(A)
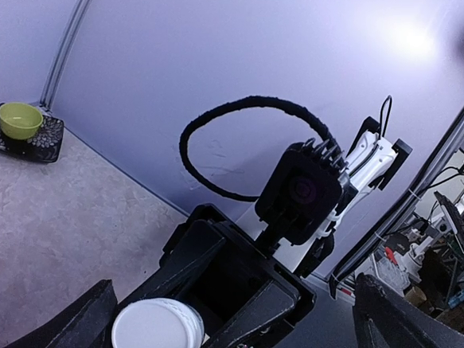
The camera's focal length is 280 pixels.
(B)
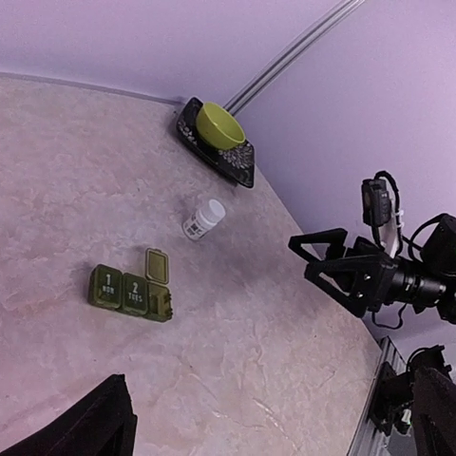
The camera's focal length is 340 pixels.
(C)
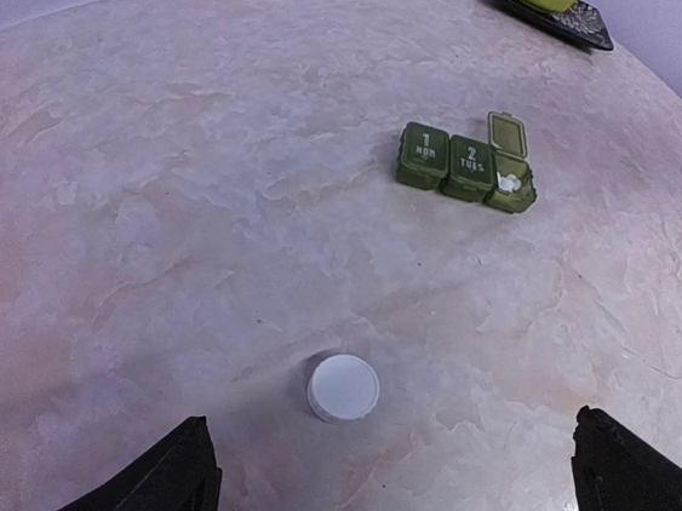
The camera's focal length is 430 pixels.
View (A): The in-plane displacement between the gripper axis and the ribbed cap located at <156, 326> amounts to 27 millimetres to the left and 0 millimetres down.
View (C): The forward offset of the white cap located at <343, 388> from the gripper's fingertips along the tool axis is 61 millimetres.
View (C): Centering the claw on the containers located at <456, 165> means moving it 40 millimetres to the right and 12 millimetres up.
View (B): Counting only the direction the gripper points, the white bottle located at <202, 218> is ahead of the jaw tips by 341 millimetres.
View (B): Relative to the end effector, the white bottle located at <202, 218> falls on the left.
